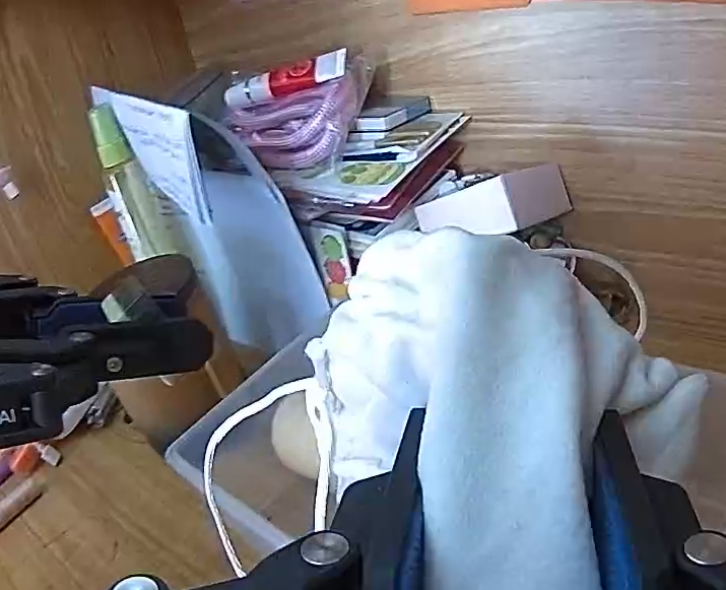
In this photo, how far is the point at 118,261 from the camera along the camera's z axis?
0.54 m

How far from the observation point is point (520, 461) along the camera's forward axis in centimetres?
9.5

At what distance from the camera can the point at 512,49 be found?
368 millimetres

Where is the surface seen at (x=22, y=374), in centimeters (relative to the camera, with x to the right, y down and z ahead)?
(-11.1, 2.5, 17.9)

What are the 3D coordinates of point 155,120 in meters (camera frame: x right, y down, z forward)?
(-0.132, -0.104, 0.361)

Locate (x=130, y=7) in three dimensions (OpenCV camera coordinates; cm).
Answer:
(-22.6, -25.3, 50.4)

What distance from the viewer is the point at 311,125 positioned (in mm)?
391

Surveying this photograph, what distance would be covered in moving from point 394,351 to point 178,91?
476 mm

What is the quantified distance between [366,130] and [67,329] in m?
0.27

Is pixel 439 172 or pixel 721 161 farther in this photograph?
pixel 439 172

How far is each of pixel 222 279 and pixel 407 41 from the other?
0.23m

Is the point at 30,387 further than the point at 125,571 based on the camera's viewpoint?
No

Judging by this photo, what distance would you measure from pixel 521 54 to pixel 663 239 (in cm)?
15.2

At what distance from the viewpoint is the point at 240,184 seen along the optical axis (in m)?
0.40

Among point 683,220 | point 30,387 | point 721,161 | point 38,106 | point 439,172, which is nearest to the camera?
point 30,387

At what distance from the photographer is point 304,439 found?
12.90 inches

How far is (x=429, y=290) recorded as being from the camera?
0.13m

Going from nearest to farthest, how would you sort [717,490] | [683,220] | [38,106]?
[717,490] < [683,220] < [38,106]

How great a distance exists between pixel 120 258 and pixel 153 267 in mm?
156

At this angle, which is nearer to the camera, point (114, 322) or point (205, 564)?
point (114, 322)

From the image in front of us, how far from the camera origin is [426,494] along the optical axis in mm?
95

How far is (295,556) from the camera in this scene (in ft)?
0.27

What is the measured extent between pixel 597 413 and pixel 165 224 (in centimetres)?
42.3
